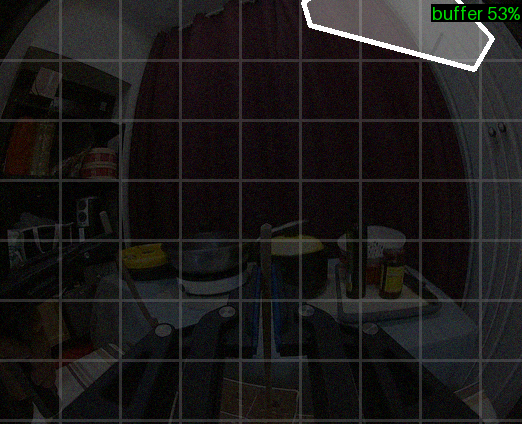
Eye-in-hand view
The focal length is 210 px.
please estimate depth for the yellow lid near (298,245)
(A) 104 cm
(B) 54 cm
B

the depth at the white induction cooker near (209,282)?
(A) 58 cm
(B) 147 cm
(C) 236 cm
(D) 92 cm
A

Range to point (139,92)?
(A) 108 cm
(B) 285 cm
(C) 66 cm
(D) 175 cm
A

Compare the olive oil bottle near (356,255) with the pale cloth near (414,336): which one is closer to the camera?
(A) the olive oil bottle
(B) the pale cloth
B

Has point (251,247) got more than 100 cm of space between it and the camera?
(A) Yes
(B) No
B

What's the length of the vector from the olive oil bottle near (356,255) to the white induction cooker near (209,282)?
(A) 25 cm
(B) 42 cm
B

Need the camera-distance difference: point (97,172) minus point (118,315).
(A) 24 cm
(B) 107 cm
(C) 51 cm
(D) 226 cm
A

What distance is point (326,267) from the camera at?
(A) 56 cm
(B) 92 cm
A

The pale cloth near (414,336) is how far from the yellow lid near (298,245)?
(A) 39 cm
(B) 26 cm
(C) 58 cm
A

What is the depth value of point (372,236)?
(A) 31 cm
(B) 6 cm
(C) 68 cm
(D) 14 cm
C

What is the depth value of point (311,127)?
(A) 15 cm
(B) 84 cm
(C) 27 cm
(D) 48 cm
B

